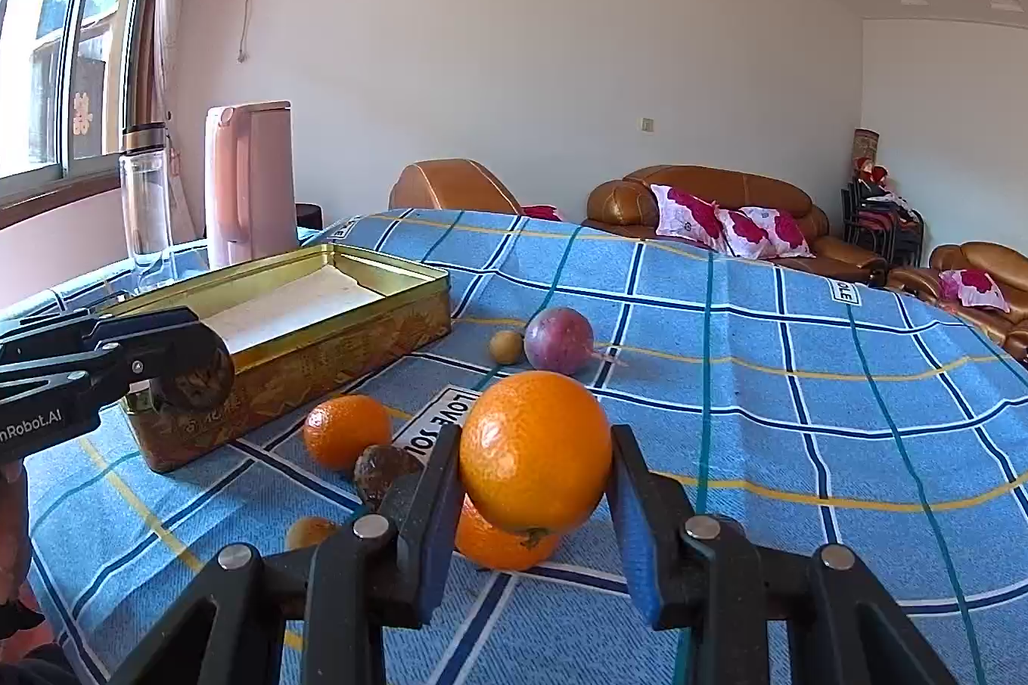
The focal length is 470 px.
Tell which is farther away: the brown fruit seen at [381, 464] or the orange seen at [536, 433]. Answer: The brown fruit.
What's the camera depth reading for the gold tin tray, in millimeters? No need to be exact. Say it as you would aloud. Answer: Two hundred sixty-one millimetres.
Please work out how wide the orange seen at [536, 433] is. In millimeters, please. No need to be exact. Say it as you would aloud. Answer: Thirty-three millimetres.
